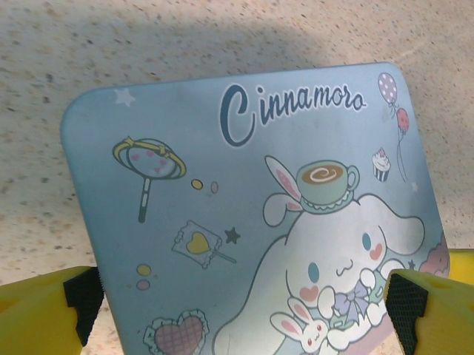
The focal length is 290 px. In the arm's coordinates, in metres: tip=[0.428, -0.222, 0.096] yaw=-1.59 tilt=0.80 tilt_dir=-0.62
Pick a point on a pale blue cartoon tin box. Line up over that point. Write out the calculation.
Pale blue cartoon tin box: at (254, 205)
Going straight down, the gripper lands at: (232, 280)
Offset right in the picture: about 0.009 m
Offset up in the picture: about 0.025 m
Picture right, in the arm's axes = (cos(yaw), sin(yaw)) = (cos(-1.59), sin(-1.59)) = (-0.019, -1.000)
Picture up, in the arm's axes = (-sin(yaw), cos(yaw)) = (1.000, -0.019)
Move = offset right * picture right + offset up * picture up = 0.009 * (-0.019, -1.000) + 0.025 * (1.000, -0.019) = (0.025, -0.009) m
Goal = tip + move = (0.428, -0.222) + (0.025, -0.009) = (0.453, -0.231) m
Distance to move = sqrt(0.025^2 + (-0.009)^2) = 0.027 m
Already lined up (within 0.02 m)? 0.027 >= 0.02, so no
